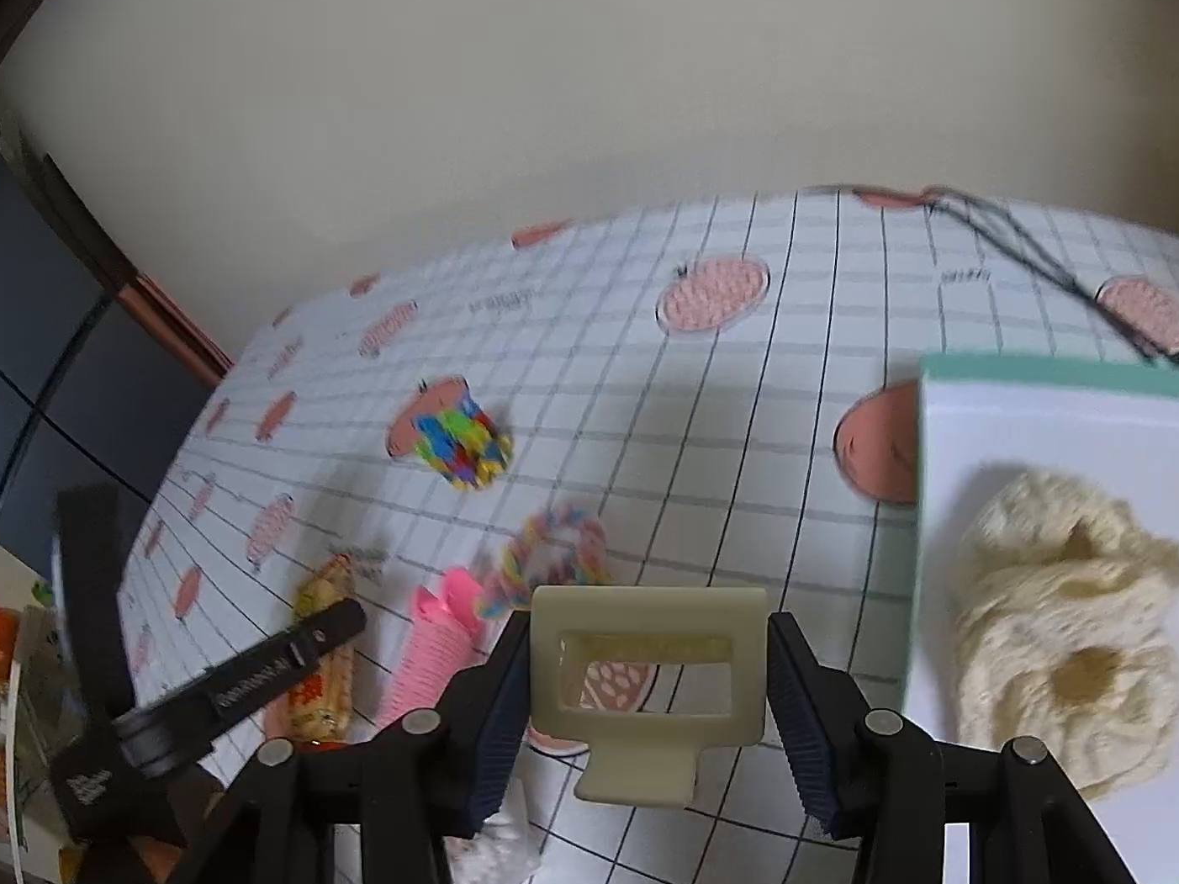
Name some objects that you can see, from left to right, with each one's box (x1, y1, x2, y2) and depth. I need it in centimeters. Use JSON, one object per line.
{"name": "pink bottle", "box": [376, 568, 482, 728], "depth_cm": 19.1}
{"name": "colorful puzzle ball", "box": [414, 392, 510, 489], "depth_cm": 24.1}
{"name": "colorful braided ring", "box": [477, 503, 610, 621], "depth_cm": 19.3}

